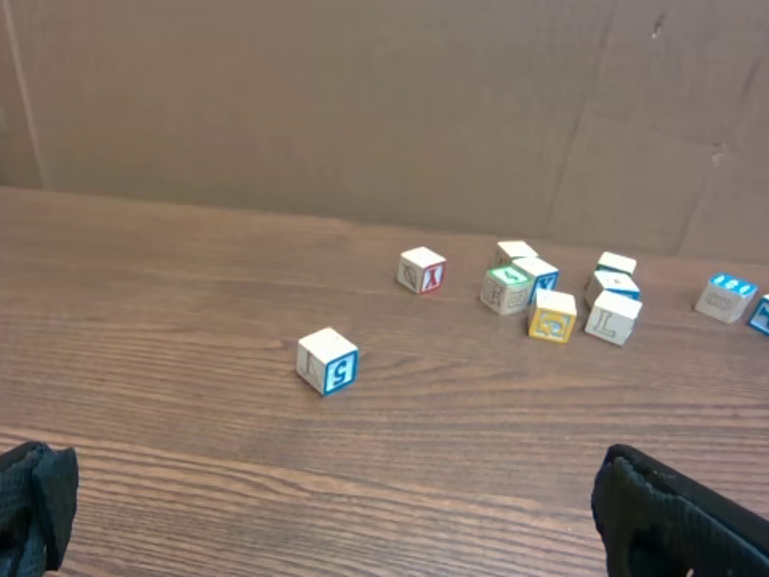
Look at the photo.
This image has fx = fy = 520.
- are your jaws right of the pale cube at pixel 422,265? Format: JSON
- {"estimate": false}
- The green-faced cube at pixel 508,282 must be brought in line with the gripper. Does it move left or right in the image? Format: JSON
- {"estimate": "left"}
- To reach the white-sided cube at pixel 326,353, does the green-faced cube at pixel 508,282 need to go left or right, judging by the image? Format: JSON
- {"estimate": "left"}
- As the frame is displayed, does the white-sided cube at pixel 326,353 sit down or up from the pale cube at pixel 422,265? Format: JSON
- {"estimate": "down"}
